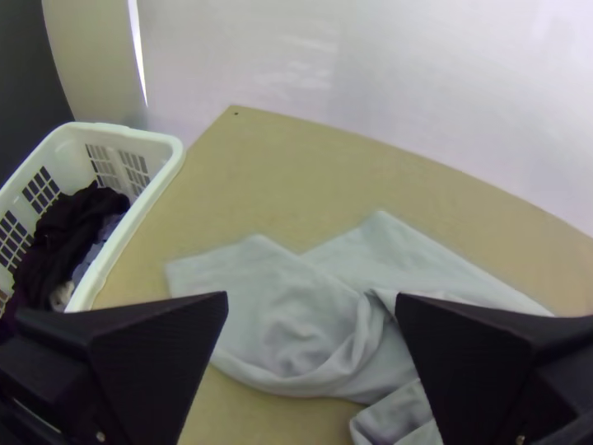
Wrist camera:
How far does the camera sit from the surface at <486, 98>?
0.398 m

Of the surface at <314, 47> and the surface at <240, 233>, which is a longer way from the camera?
the surface at <314, 47>

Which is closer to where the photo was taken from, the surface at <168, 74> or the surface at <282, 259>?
the surface at <282, 259>

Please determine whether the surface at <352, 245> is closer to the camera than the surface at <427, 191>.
yes

